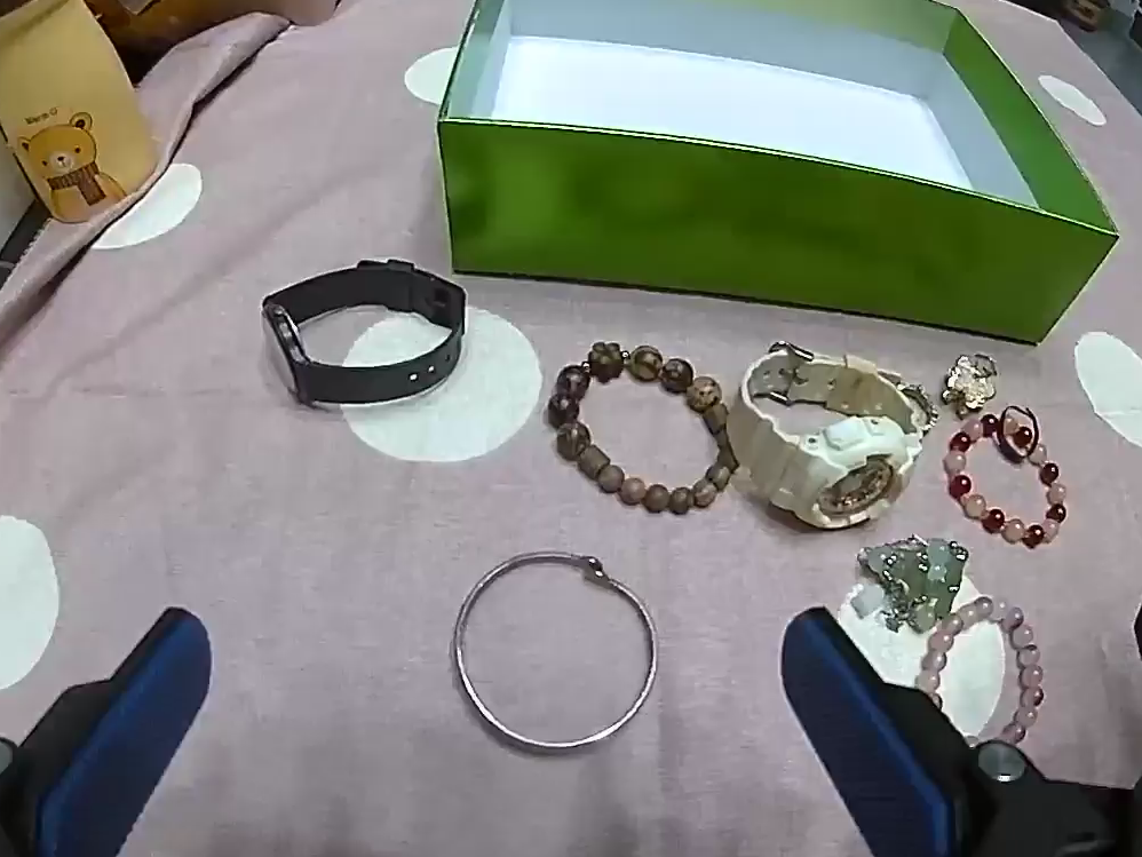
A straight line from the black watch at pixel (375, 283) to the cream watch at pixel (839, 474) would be 7 inches long.
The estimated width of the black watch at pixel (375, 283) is 3 inches.
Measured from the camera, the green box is 8 inches away.
